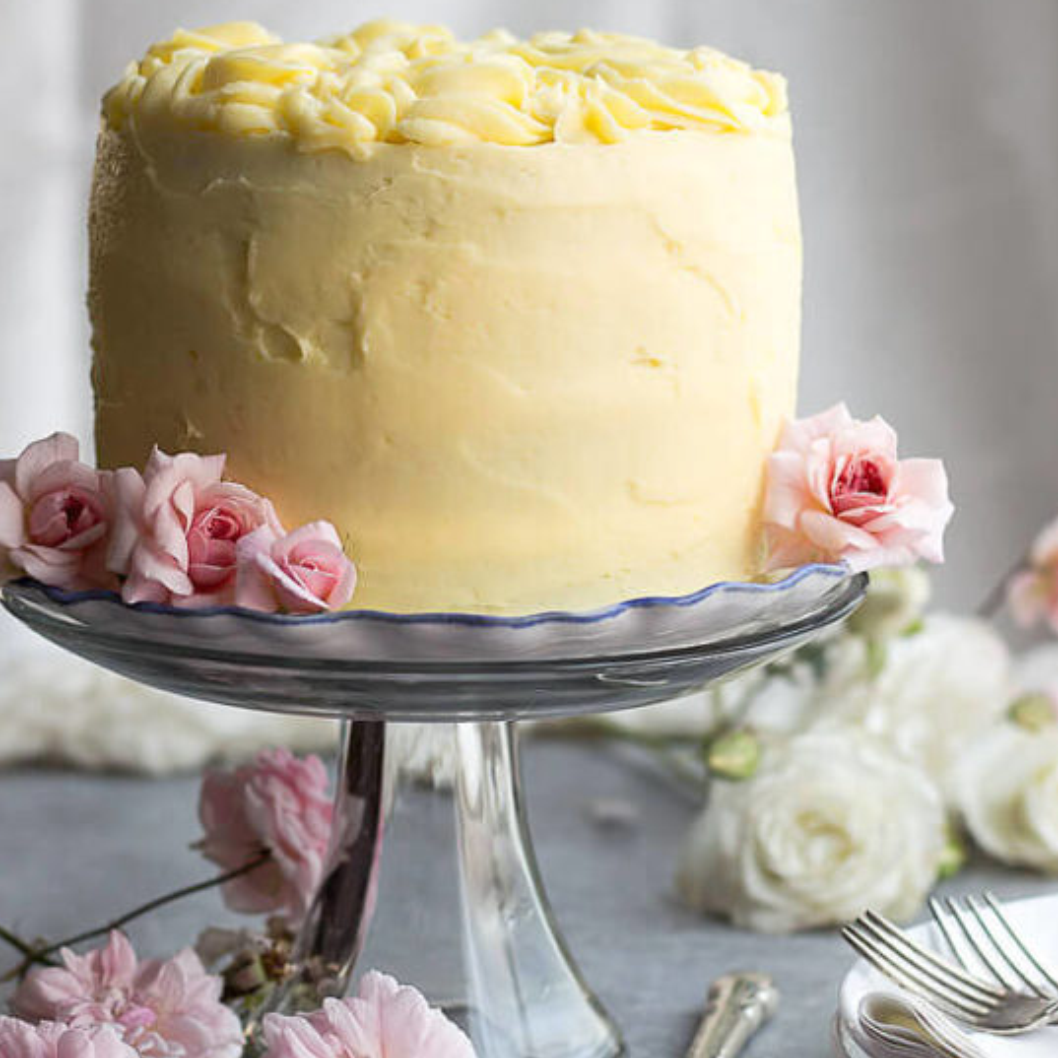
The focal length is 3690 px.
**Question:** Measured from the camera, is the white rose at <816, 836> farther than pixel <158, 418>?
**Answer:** yes

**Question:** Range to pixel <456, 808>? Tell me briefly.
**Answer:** Around 0.907 m.

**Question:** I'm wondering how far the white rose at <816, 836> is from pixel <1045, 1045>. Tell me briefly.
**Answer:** I'd say 0.203 m.

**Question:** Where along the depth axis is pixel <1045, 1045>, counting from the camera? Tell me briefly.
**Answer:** 0.839 m, roughly.

